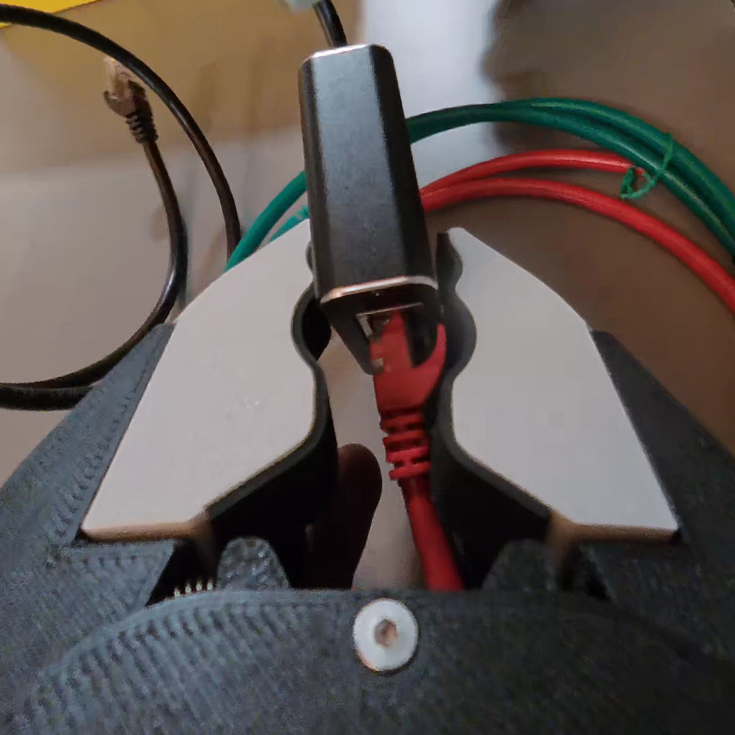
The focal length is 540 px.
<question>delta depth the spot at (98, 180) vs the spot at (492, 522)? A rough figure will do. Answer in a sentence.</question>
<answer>The spot at (98, 180) sits deeper in the scene than the spot at (492, 522), by 0.19 metres.</answer>
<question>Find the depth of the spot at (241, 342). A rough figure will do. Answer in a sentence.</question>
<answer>The depth of the spot at (241, 342) is 0.09 metres.</answer>
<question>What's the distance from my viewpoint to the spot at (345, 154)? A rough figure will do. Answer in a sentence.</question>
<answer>The spot at (345, 154) is at a depth of 0.10 metres.</answer>
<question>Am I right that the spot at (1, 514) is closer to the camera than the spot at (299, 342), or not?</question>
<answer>yep</answer>
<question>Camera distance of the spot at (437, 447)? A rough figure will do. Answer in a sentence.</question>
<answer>Looking through the camera, the spot at (437, 447) is about 0.08 metres away.</answer>
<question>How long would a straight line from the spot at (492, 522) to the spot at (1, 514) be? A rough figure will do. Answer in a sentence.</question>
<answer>The direct distance between the spot at (492, 522) and the spot at (1, 514) works out to 0.06 metres.</answer>
